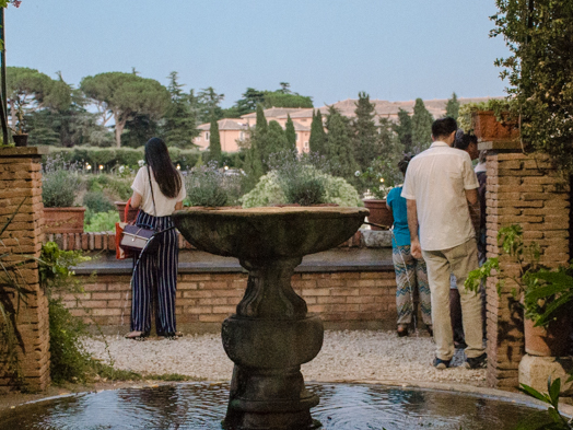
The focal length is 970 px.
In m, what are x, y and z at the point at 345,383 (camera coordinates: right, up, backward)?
(0.37, -1.06, -6.05)

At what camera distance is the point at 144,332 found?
973 cm

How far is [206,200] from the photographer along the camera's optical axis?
13720 millimetres

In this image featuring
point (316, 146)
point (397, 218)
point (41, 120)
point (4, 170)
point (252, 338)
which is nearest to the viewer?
point (252, 338)

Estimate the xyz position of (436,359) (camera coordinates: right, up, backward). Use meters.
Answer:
(1.21, -1.16, -7.76)

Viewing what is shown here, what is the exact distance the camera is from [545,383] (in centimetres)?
634

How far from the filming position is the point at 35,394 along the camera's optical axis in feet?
21.7

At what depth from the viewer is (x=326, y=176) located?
1419 cm

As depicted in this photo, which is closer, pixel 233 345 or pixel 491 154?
pixel 233 345

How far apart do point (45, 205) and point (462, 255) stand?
8.86m

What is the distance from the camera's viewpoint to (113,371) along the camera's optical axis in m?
7.44

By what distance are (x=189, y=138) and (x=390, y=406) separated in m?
36.0

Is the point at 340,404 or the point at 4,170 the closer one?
the point at 340,404

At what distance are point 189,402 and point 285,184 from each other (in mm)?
7980

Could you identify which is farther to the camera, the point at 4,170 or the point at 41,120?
the point at 41,120

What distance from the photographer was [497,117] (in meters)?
6.90

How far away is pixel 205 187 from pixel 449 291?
21.2 ft

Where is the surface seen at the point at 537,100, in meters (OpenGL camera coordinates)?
(1.68, 0.77, -6.52)

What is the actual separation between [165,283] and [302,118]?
38040 millimetres

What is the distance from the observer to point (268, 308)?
4759 mm

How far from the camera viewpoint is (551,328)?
21.3 ft

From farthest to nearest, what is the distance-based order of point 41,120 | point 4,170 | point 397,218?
point 41,120, point 397,218, point 4,170

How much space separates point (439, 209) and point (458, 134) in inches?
47.8
